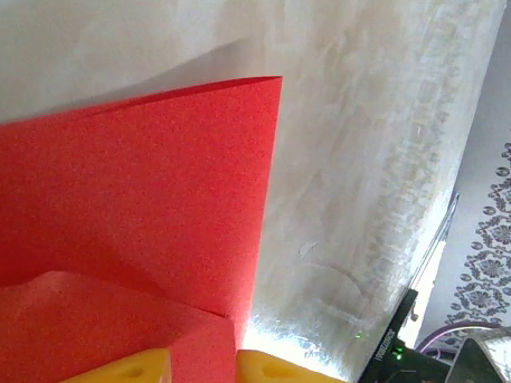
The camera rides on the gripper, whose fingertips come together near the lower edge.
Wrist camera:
The left/right gap between the gripper fingers and the red paper @ (136, 194) measures 1.1 cm to the left.
From the lens, the red paper @ (136, 194) is about 7.5 cm away.
